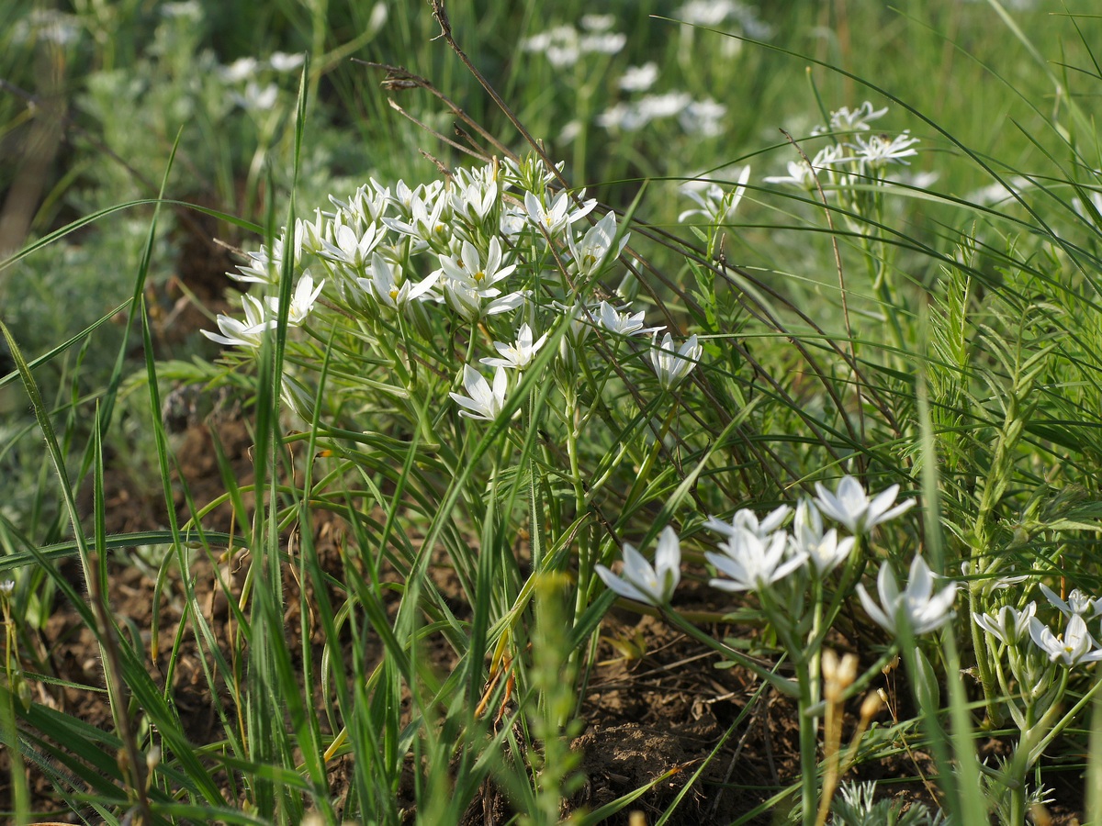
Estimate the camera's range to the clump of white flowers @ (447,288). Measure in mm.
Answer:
I'd say 560 millimeters.
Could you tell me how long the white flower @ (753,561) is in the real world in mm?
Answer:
around 31 millimeters
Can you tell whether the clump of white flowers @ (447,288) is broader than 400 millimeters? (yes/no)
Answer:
No
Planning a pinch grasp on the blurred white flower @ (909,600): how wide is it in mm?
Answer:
Close to 32 millimeters.
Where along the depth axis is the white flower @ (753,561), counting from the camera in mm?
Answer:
The white flower @ (753,561) sits about 442 millimeters away.
